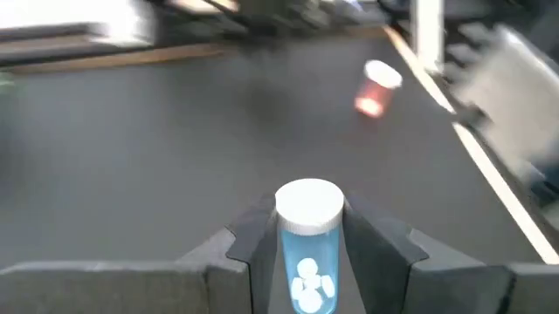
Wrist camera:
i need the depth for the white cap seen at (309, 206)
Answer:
0.107 m.
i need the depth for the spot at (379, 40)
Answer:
0.445 m.
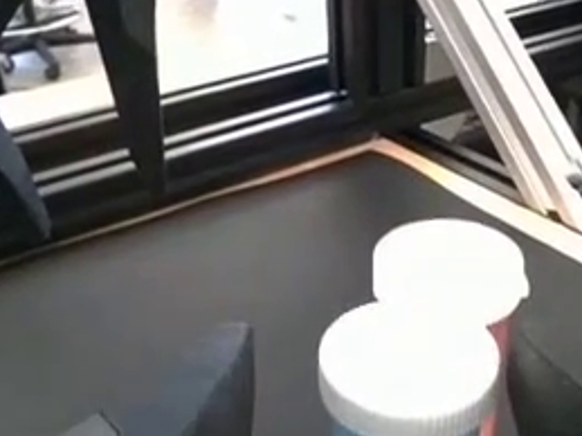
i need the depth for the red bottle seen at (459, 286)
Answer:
0.123 m.
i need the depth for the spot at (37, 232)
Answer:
0.168 m.
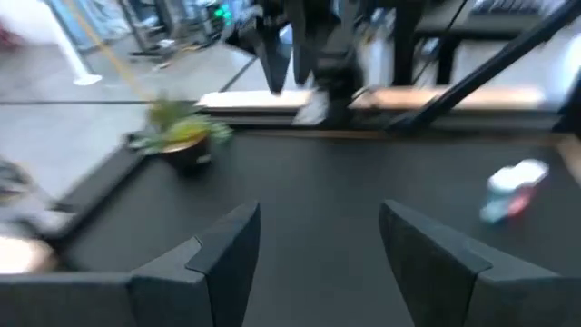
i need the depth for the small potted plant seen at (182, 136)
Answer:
0.494 m.
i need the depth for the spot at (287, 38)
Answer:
0.323 m.
